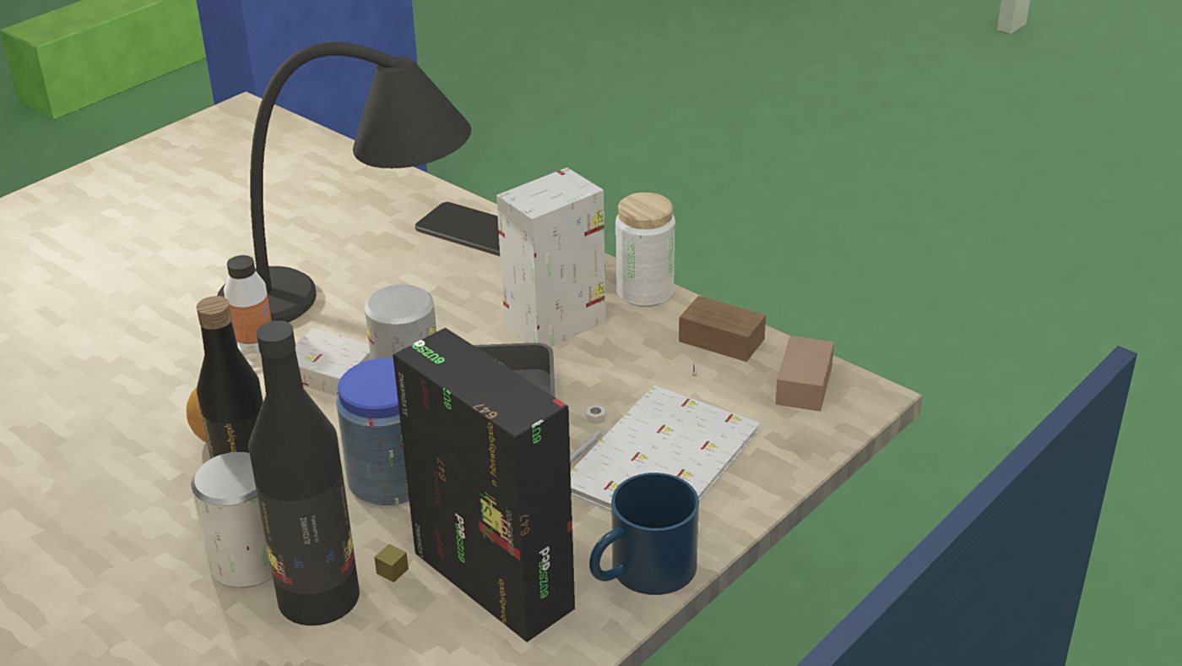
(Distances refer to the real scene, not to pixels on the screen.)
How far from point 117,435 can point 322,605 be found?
38.3 centimetres

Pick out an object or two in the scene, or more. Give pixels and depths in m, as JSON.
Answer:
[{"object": "jar", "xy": [645, 249], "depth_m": 1.753}, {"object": "block", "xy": [722, 328], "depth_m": 1.707}]

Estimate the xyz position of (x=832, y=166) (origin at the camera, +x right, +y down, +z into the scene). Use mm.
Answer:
(587, -404, 3719)

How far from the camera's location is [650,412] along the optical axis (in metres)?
1.624

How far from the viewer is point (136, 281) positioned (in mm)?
1869

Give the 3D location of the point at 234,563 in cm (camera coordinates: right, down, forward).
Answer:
(-32.9, 21.2, 140.9)

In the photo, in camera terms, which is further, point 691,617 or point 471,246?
point 471,246

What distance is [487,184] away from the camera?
12.061 ft

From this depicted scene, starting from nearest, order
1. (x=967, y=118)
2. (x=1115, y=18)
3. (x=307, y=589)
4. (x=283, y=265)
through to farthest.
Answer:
(x=307, y=589) < (x=283, y=265) < (x=967, y=118) < (x=1115, y=18)

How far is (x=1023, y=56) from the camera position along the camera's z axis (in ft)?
13.822

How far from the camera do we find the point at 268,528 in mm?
1337

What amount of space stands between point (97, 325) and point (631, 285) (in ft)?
2.064

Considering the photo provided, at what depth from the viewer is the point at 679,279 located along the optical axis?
332.0cm

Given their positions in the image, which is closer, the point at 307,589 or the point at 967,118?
the point at 307,589

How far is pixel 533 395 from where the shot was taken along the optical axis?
50.31 inches

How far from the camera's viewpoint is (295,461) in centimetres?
128.3

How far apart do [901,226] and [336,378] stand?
6.876 feet

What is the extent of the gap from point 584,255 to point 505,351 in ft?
0.457
